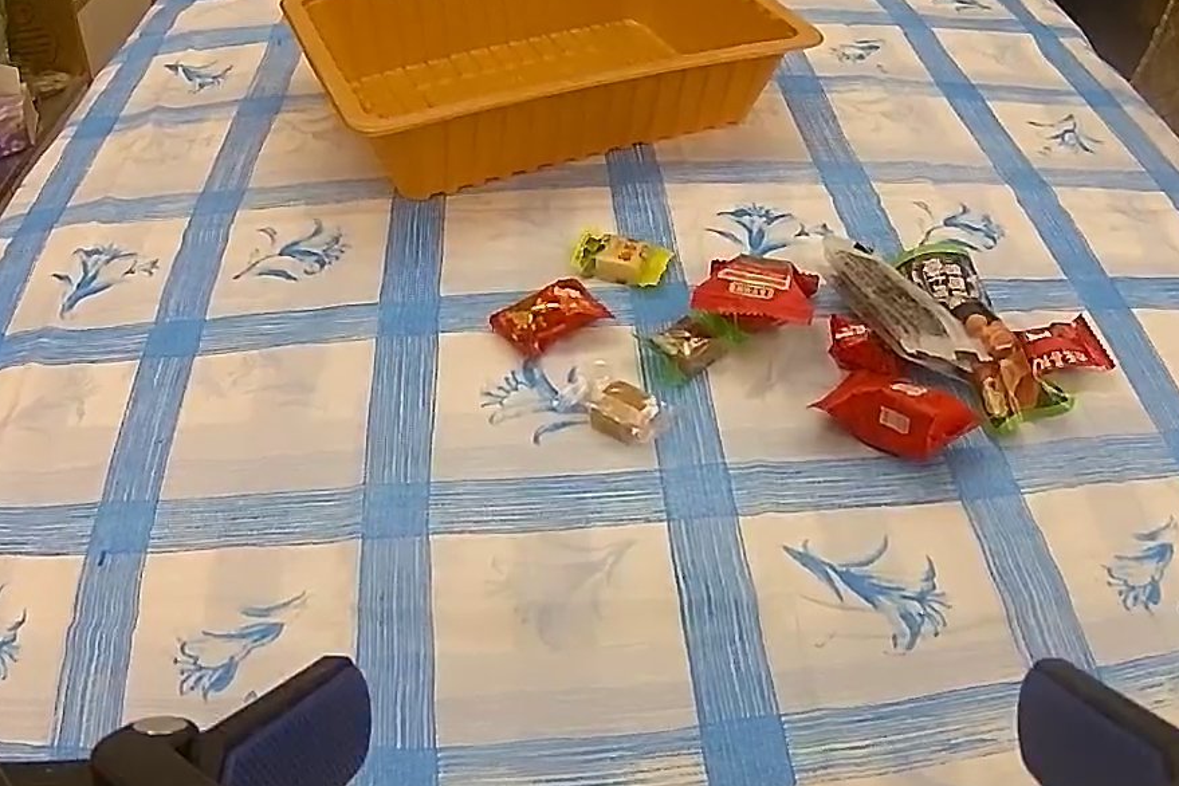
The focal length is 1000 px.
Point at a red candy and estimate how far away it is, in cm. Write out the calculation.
Pixel: (903, 419)
Endpoints: (825, 394), (960, 436)
Span in the image = sqrt((960 - 825)^2 + (436 - 394)^2) = 141 px
Physical span: about 5.9 cm
Distance = focal length * physical span / span in the image = 1000 * 5.9 / 141 = 41.8 cm
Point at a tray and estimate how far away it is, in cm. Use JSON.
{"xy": [478, 67], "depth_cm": 61.8}
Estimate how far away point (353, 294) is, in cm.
45.8
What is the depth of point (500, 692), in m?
0.326
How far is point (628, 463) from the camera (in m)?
0.400
